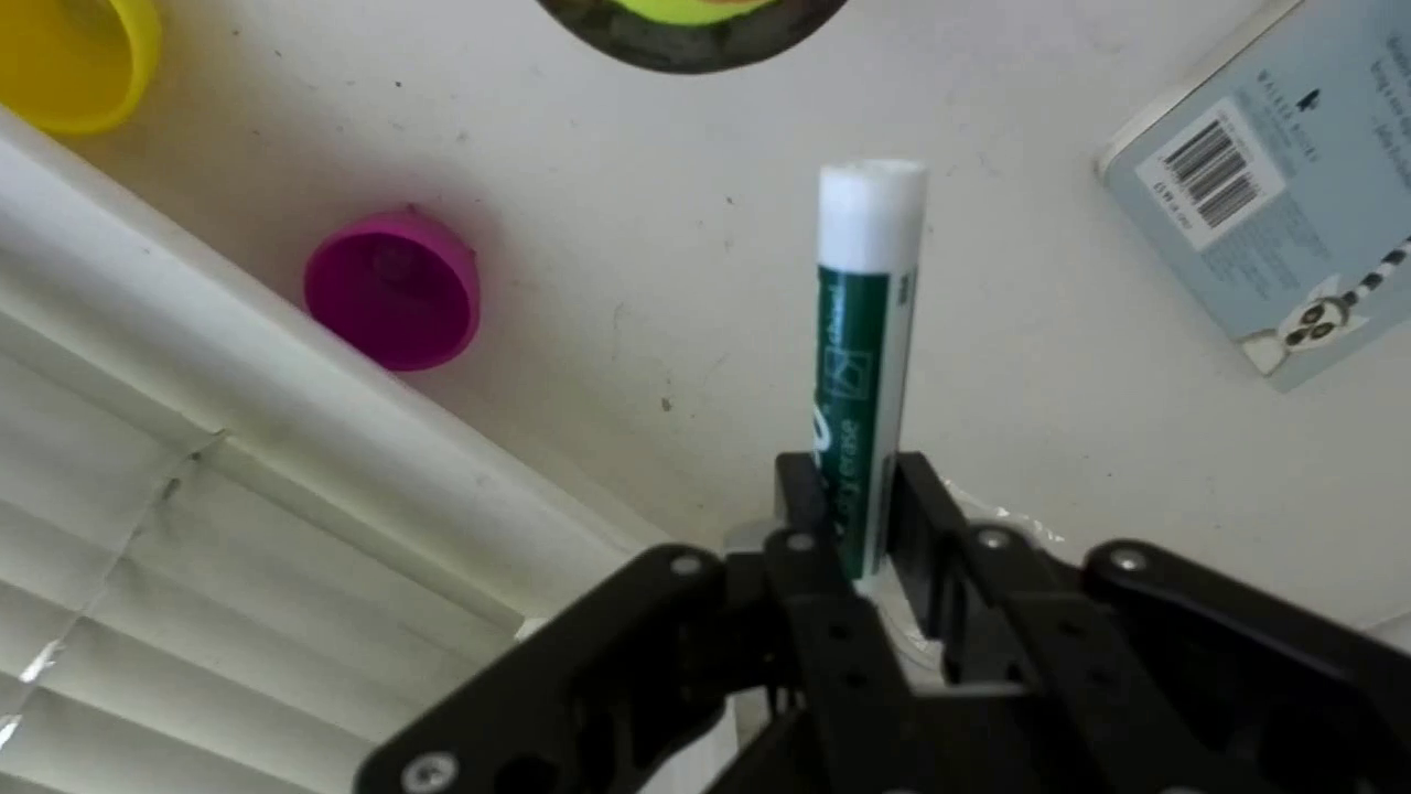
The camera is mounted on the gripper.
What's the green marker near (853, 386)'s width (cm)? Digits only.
1.6

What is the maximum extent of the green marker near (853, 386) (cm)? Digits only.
8.1

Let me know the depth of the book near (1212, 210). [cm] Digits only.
31.0

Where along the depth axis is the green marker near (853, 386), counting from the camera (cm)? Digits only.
14.7

